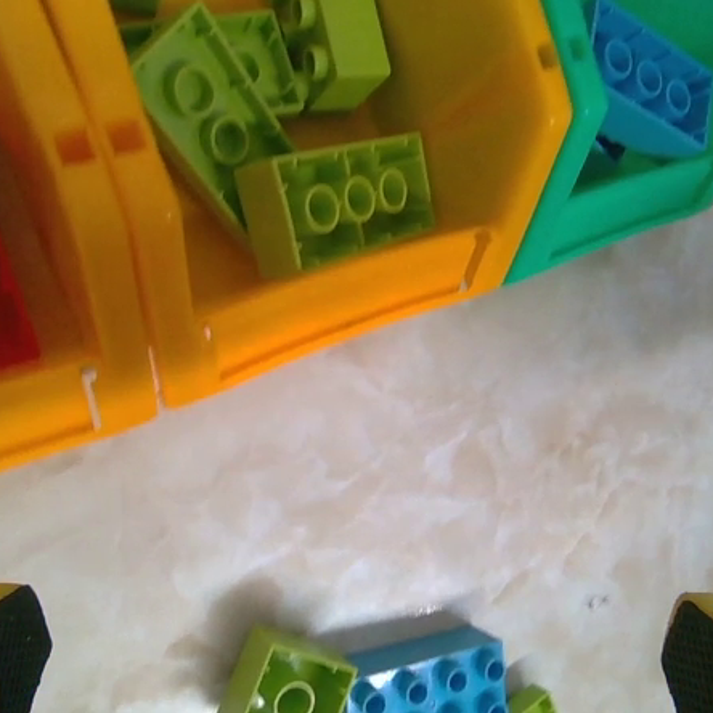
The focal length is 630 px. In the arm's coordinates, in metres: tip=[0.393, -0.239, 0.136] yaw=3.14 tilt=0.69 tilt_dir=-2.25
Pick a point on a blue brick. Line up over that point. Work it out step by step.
Blue brick: at (426, 696)
Where the gripper would land: (178, 521)
Error right in the image ≈ 0.078 m
Error up in the image ≈ -0.060 m
Image right, in the arm's axes = (cos(yaw), sin(yaw)) = (cos(3.14), sin(3.14)) = (-1.000, 0.002)
Image up, in the arm's axes = (-sin(yaw), cos(yaw)) = (-0.002, -1.000)
Move = error right × image right + error up × image up = 0.078 × (-1.000, 0.002) + (-0.060) × (-0.002, -1.000) = (-0.078, 0.060) m
New position = tip + move = (0.393, -0.239) + (-0.078, 0.060) = (0.315, -0.179) m
Distance to move = √((-0.078)² + 0.060²) = 0.098 m
Lined up before the move (within 0.02 m)? 0.098 ≥ 0.02, so no
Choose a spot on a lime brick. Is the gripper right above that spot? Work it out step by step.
Lime brick: at (289, 696)
Where the gripper would land: (178, 521)
Error right in the image ≈ 0.032 m
Error up in the image ≈ -0.053 m
Image right, in the arm's axes = (cos(yaw), sin(yaw)) = (cos(3.14), sin(3.14)) = (-1.000, 0.002)
Image up, in the arm's axes = (-sin(yaw), cos(yaw)) = (-0.002, -1.000)
Move = error right × image right + error up × image up = 0.032 × (-1.000, 0.002) + (-0.053) × (-0.002, -1.000) = (-0.032, 0.053) m
New position = tip + move = (0.393, -0.239) + (-0.032, 0.053) = (0.361, -0.186) m
Distance to move = √((-0.032)² + 0.053²) = 0.062 m
Lined up (within 0.02 m)? 0.062 ≥ 0.02, so no
